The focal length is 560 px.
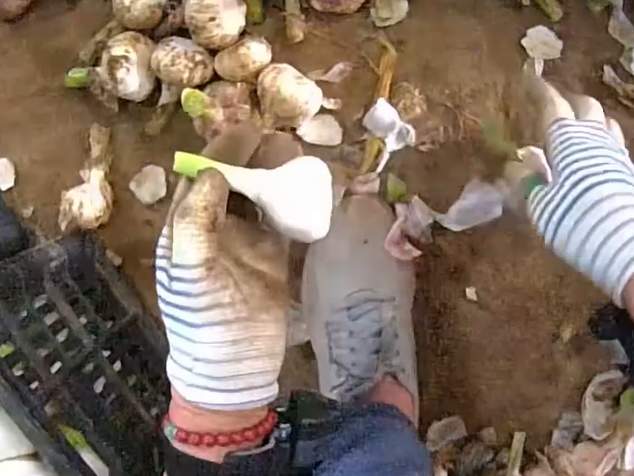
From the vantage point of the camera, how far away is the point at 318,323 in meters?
0.476

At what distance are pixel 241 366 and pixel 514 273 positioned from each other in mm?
308

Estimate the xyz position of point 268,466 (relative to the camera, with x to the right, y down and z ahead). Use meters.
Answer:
(-0.029, 0.134, 0.309)

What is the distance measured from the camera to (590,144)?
0.322 m

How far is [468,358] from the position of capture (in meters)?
0.513

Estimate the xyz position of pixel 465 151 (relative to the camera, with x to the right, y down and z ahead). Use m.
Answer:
(0.128, -0.076, 0.469)

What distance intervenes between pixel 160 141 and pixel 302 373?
255 mm

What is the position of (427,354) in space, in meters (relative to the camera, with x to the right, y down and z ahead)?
(0.105, 0.110, 0.517)

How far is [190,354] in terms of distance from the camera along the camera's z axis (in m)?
0.279

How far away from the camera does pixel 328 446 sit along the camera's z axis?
1.092 feet

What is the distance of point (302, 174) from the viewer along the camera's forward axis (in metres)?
0.300

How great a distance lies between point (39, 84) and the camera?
49.9 centimetres

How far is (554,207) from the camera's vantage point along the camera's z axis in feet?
1.037

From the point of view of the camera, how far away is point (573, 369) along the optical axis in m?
0.510
